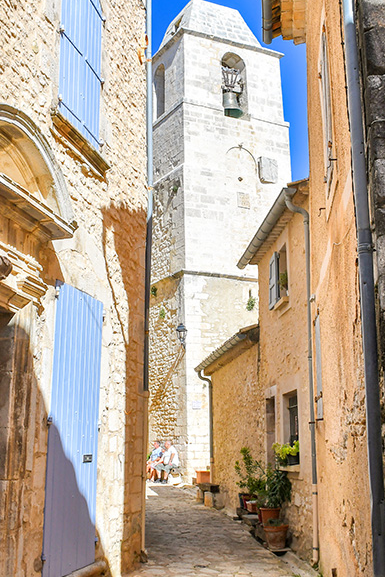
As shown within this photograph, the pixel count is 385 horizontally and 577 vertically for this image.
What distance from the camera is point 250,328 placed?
12078mm

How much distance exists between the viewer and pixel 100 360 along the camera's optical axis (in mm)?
6149

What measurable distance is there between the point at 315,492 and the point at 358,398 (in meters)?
3.86

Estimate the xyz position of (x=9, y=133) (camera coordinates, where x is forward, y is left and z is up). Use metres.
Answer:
(4.41, 1.17, 1.00)

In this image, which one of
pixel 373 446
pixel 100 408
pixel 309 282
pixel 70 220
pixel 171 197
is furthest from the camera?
pixel 171 197

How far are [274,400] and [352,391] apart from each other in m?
6.44

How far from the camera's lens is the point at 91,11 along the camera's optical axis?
6.33 metres

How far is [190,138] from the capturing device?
69.3 ft

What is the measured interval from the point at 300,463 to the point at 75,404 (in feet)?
12.7

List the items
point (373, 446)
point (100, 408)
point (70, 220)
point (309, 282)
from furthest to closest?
point (309, 282) > point (100, 408) > point (70, 220) > point (373, 446)

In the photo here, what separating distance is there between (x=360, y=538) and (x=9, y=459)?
2.20 metres

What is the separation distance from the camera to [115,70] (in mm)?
7203

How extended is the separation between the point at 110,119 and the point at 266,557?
533 centimetres

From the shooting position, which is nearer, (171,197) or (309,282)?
(309,282)

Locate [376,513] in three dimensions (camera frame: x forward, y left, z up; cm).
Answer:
(298, -78, -95)

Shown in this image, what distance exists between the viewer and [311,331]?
7958 millimetres

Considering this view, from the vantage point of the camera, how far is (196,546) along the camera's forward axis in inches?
345

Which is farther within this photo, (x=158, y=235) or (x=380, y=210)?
(x=158, y=235)

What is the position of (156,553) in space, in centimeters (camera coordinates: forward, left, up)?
(816, 42, -304)

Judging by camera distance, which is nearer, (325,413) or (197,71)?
(325,413)

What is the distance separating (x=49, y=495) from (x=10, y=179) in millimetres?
2303

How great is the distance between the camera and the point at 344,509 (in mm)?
4820

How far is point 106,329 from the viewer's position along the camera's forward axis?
6.60 metres
